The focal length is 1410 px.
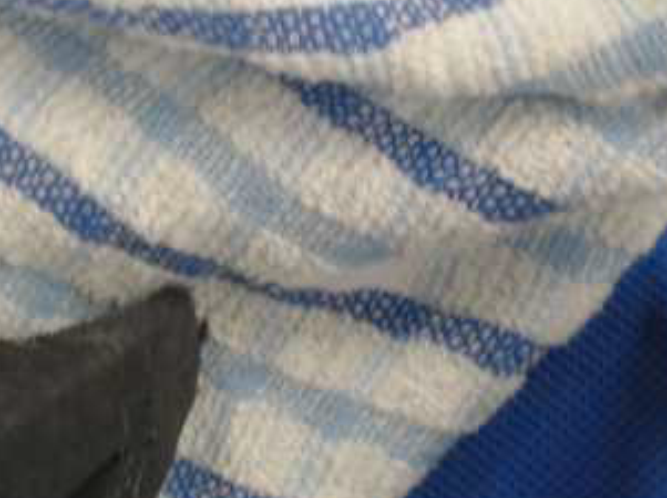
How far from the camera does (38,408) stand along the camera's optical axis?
121 mm

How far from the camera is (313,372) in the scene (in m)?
0.16

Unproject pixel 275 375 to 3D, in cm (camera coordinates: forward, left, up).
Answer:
(16.1, 0.7, -1.4)

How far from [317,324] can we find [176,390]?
0.058ft

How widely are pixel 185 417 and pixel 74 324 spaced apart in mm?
17

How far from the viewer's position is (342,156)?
14.3cm

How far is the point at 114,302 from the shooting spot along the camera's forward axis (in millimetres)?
159

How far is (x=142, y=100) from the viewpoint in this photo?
0.15 meters

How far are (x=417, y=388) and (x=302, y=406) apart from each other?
0.044 feet

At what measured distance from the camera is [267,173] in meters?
0.14

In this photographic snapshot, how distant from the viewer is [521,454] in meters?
0.17

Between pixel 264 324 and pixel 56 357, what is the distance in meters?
0.03

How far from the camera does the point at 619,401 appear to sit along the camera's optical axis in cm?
17.0

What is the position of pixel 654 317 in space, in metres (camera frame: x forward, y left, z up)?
(0.169, -0.039, -0.008)

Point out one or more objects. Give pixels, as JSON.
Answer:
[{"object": "towel", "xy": [291, 18]}]
